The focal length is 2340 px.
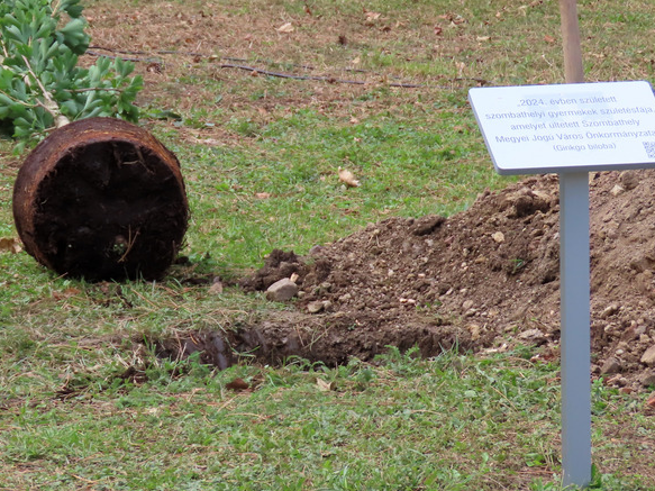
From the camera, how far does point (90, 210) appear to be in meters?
8.73

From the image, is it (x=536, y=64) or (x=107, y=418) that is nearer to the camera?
(x=107, y=418)

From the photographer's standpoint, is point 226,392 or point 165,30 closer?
point 226,392

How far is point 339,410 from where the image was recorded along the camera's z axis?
6.76 m

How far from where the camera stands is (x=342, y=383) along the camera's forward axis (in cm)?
731

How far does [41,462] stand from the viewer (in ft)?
20.4

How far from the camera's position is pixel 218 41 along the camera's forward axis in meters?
17.0

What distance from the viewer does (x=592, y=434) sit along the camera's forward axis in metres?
6.41

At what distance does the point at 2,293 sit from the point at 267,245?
61.2 inches

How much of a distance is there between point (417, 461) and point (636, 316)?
1635 mm

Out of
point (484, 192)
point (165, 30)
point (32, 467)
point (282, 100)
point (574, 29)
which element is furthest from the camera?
point (165, 30)

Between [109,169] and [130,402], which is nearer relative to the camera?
[130,402]

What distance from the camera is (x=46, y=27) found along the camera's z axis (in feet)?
39.5

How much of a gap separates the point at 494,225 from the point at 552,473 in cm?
319

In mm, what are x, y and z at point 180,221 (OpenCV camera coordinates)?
(-561, -90, 8918)

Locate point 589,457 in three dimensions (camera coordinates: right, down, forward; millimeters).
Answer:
(634, 514, 5695)

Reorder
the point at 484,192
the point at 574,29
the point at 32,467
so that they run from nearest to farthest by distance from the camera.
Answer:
the point at 32,467, the point at 574,29, the point at 484,192

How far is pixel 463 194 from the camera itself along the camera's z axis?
36.2ft

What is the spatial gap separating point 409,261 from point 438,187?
2106 millimetres

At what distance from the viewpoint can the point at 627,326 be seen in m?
7.48

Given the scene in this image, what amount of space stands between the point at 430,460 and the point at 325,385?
3.79 ft

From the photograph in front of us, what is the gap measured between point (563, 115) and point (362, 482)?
1074 mm

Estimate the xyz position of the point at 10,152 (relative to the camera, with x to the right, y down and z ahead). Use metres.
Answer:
(-1.68, -0.49, 12.41)
